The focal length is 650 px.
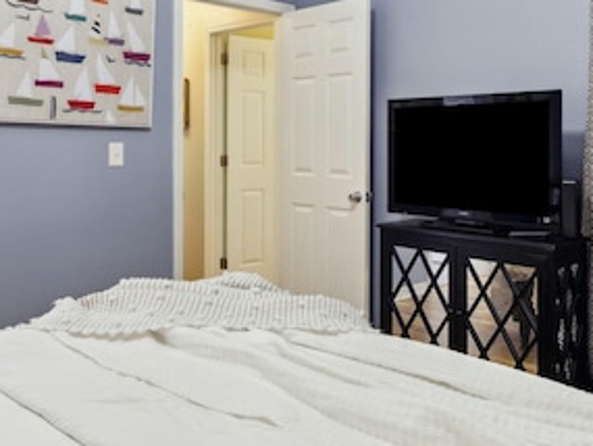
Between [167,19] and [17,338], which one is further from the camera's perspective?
[167,19]

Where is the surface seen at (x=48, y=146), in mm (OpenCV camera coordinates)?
(-1179, -381, 3275)

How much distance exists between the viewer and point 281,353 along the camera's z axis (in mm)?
1634

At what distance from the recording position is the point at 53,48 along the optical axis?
10.5ft

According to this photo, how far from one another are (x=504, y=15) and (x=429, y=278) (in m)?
1.36

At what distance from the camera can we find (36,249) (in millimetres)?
3292

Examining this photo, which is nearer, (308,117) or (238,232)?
(308,117)

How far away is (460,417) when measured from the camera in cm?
116

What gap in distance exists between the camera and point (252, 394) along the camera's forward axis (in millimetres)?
1389

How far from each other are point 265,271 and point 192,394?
3.69 meters

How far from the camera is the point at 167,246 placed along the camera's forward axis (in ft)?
12.2

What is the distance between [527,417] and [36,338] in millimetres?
1271

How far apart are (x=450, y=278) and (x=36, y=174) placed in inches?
79.6

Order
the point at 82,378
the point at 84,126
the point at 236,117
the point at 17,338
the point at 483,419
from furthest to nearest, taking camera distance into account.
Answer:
the point at 236,117, the point at 84,126, the point at 17,338, the point at 82,378, the point at 483,419

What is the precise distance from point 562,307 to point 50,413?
2.06m

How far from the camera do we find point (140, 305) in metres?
1.99

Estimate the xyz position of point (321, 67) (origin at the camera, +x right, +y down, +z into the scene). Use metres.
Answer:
(0.15, -0.93, 3.82)

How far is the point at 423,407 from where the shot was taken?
123cm

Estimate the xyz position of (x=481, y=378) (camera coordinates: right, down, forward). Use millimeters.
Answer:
(401, 329, 1403)

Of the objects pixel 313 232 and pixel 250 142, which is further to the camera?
pixel 250 142

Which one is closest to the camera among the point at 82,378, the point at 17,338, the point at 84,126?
the point at 82,378

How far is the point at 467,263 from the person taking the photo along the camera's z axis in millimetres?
2919

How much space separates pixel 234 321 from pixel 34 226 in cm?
181
